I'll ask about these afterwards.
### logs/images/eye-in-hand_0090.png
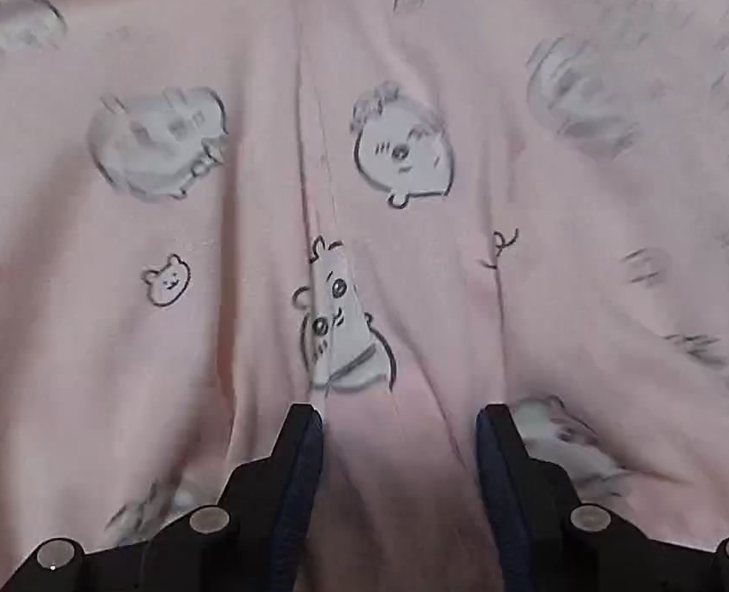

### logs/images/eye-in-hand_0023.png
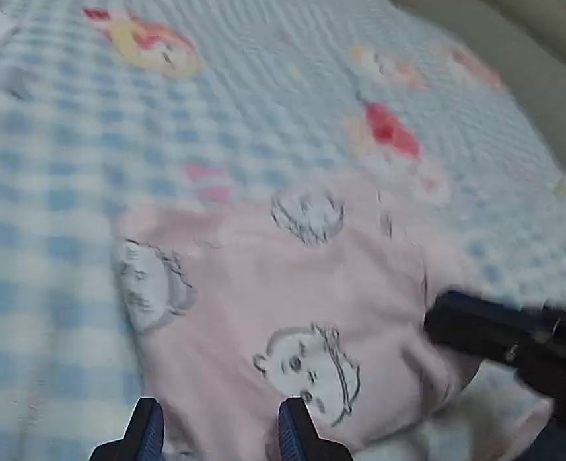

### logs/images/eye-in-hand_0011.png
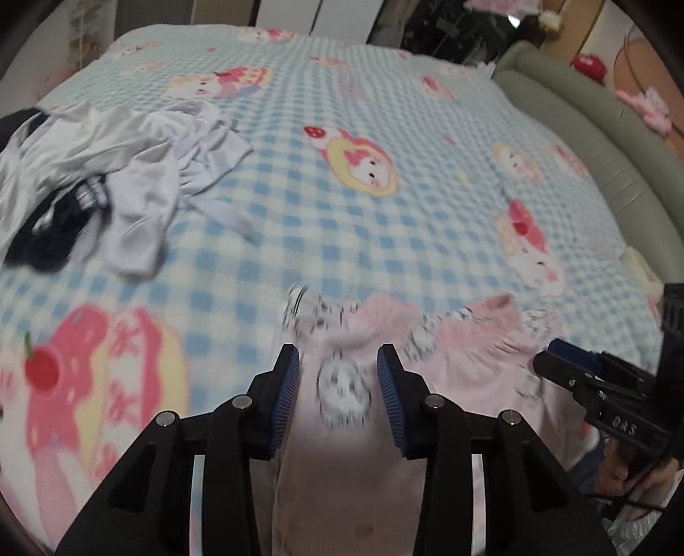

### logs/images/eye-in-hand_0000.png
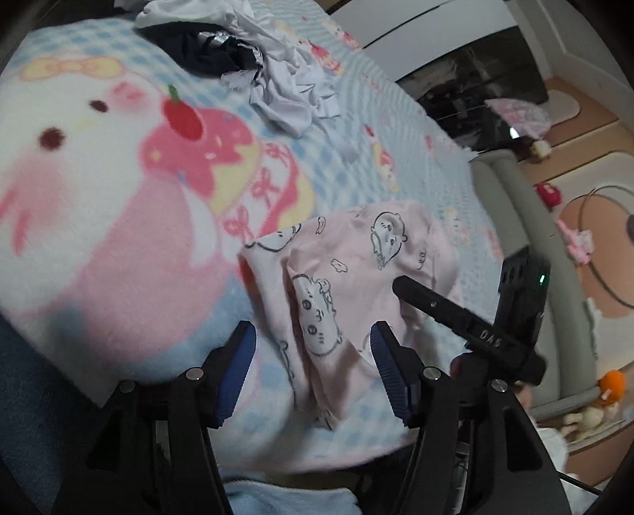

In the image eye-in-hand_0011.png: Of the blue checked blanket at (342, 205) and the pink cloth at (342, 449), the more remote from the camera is the blue checked blanket.
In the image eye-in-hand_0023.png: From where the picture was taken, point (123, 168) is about 21.0 cm away.
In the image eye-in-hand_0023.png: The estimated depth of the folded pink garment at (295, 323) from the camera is 15.5 cm.
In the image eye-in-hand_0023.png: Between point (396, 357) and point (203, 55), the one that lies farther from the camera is point (203, 55).
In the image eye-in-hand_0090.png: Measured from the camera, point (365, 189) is 13.8 cm away.
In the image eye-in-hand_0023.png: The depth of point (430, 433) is 20.0 cm.
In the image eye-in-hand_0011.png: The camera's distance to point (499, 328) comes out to 17.1 cm.
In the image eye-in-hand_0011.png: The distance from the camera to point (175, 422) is 6.3 cm.
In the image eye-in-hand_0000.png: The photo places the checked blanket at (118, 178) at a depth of 6.1 cm.
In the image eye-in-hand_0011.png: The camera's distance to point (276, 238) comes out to 18.7 cm.
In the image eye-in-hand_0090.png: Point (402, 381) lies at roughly 11.9 cm from the camera.
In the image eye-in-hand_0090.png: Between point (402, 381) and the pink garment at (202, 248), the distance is 5.8 cm.
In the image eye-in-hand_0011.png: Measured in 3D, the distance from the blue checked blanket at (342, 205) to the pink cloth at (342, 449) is 19.4 cm.
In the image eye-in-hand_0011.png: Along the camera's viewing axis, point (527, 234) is 34.7 cm out.
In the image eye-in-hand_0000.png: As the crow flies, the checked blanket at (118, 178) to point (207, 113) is 8.9 cm.
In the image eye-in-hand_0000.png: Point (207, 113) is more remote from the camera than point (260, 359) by 2.1 cm.
